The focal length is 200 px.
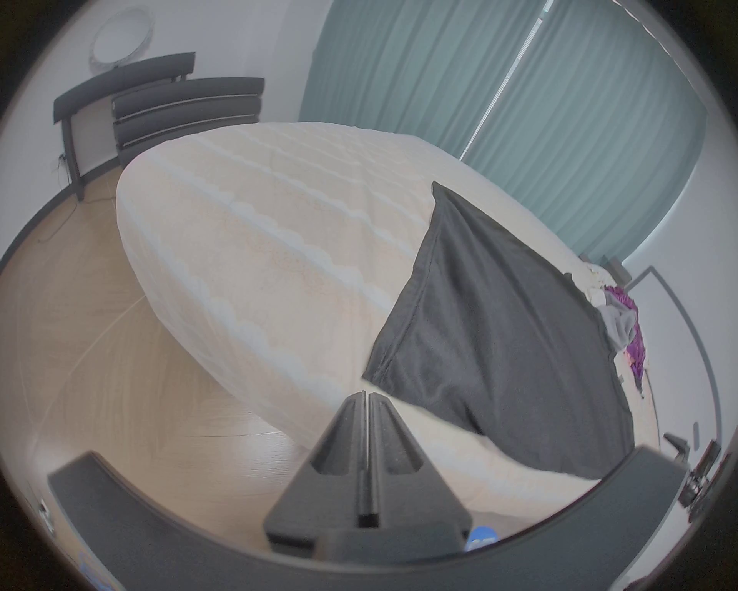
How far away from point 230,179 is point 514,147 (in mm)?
1721

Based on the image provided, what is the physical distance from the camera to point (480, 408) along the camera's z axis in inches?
4.42

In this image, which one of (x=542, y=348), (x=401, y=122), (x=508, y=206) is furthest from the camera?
(x=401, y=122)

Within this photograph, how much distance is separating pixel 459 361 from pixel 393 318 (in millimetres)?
56

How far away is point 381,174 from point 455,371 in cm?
32.2

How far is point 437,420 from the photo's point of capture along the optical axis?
4.18 inches

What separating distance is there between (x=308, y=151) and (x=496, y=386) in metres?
0.41

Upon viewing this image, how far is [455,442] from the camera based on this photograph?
102 millimetres

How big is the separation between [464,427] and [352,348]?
9.0 cm

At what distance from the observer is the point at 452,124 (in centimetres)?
112.1

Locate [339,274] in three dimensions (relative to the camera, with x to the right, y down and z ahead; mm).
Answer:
(-22, -15, 146)

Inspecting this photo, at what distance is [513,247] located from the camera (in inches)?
12.43

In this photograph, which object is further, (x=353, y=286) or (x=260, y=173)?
(x=260, y=173)

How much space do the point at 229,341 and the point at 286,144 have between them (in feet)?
1.13

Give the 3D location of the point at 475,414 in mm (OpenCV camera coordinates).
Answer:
(70, 79, 109)

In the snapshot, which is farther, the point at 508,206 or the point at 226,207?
the point at 508,206

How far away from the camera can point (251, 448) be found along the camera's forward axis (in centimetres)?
34.5

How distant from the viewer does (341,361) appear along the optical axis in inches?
4.50

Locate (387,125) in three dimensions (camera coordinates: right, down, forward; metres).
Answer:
(0.153, -1.402, 1.334)

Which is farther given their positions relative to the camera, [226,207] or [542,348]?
[542,348]

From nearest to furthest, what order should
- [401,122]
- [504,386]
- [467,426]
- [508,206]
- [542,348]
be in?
[467,426], [504,386], [542,348], [508,206], [401,122]

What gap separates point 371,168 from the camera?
1.033ft

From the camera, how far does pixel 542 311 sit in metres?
0.22
